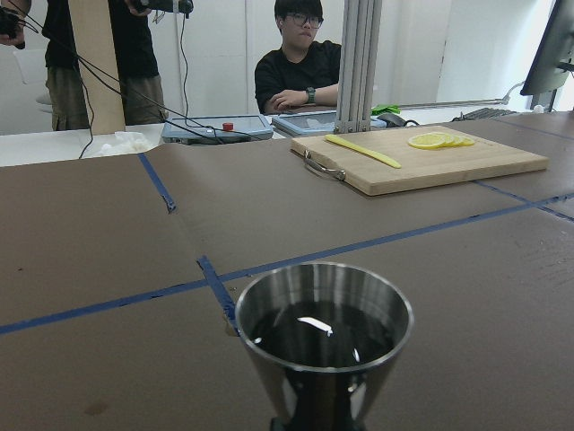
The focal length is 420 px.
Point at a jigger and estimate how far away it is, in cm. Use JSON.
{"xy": [323, 338], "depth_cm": 18.6}
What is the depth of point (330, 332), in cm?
18.6
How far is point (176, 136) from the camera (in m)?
1.083
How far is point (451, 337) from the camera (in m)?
0.290
